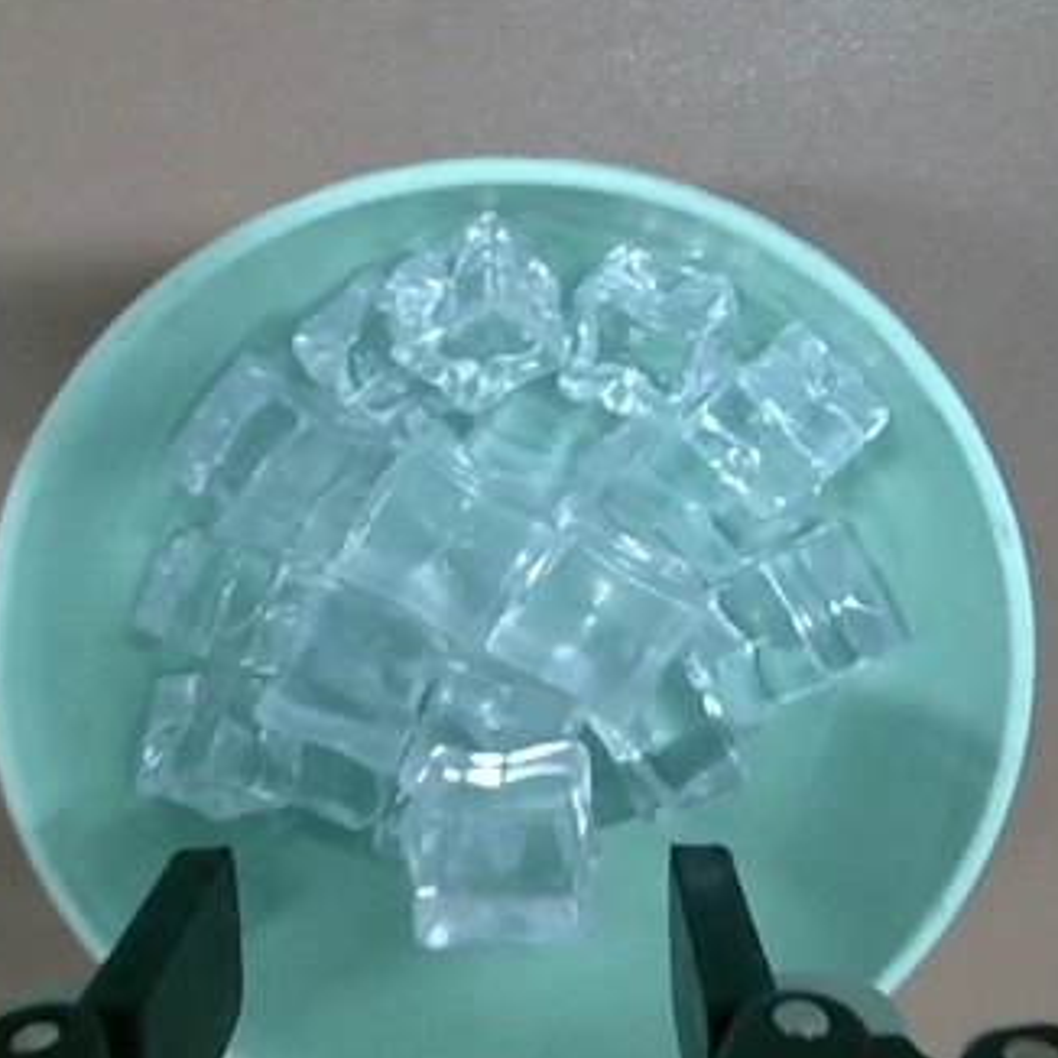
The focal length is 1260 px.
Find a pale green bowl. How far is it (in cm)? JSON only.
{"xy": [861, 825], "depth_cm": 17.7}
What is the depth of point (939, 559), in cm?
16.5
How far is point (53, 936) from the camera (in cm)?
22.7
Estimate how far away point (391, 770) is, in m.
0.187
